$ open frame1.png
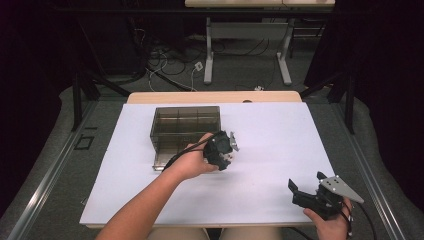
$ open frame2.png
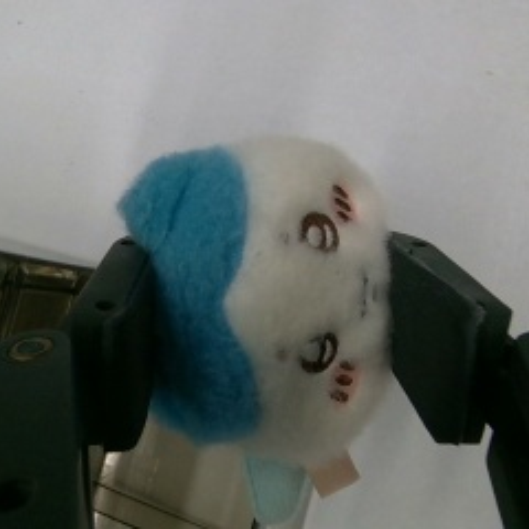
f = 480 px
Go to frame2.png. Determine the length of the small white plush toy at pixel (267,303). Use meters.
Estimated 0.071m.
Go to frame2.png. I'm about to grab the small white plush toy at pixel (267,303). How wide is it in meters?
It's about 0.039m across.
